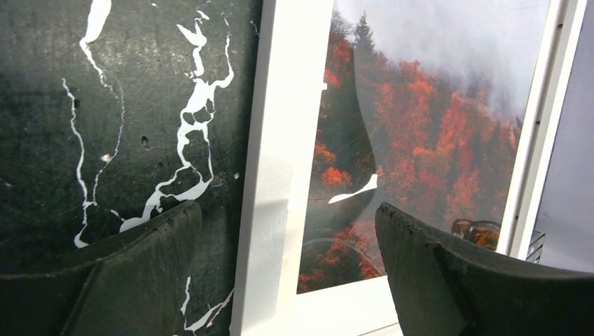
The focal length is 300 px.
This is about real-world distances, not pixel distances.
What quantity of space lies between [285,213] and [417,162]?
123 mm

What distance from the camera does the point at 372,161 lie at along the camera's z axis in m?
0.209

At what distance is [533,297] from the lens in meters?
0.052

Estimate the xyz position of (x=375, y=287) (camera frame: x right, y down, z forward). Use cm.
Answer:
(6.5, 9.0, 23.4)

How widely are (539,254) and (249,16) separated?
0.833 meters

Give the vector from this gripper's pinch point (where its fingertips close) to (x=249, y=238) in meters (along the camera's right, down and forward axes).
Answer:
(-0.020, 0.019, 0.015)

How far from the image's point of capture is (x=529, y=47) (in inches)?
11.18

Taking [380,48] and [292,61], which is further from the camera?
[380,48]

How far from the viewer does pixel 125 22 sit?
117 millimetres

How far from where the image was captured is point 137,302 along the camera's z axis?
0.088m

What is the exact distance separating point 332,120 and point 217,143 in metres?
0.071

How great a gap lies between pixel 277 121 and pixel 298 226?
0.065 m

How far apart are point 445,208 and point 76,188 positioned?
0.270m

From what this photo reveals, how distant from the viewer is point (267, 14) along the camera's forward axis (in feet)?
0.495

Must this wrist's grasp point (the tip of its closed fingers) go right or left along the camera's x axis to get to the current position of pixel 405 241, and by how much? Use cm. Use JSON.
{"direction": "right", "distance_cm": 4.4}

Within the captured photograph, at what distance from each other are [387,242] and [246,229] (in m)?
0.075

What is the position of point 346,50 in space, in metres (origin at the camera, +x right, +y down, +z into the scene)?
(0.033, -0.072, 0.179)

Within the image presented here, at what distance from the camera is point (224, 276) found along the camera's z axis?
0.556ft

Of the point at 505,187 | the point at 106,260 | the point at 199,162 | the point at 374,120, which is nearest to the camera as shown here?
the point at 106,260

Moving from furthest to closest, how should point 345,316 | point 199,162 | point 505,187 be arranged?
point 505,187 > point 345,316 > point 199,162

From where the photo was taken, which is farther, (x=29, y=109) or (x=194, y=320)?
(x=194, y=320)

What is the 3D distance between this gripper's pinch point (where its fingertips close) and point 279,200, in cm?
2.2

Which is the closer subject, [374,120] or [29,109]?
[29,109]

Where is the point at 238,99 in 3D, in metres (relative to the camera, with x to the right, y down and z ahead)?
(-0.027, -0.036, 0.154)

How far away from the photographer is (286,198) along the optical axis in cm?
17.4

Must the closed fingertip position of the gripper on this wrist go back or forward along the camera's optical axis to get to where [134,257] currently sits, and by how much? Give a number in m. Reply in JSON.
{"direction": "back", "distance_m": 0.063}

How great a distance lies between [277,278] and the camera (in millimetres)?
181
